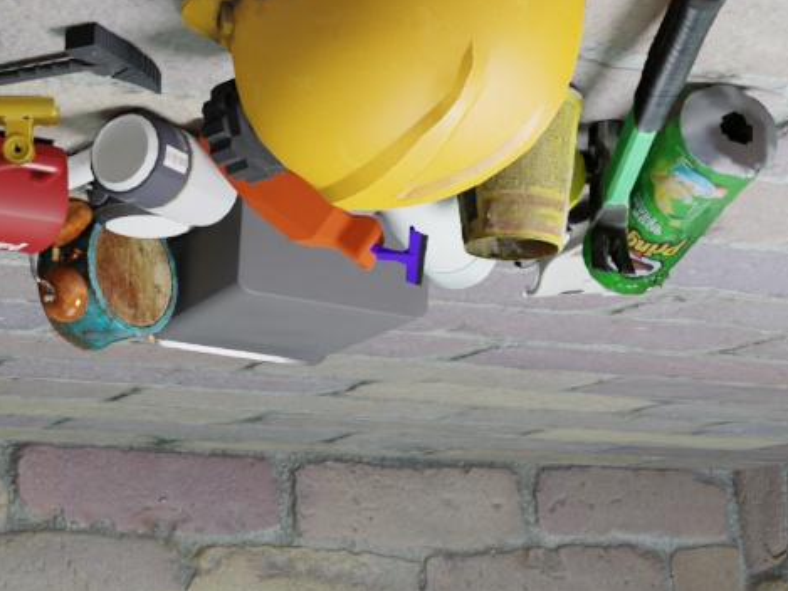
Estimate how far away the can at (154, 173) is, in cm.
112.9
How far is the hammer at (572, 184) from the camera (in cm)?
121.8
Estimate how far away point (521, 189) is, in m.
1.008
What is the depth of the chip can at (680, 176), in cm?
112.8
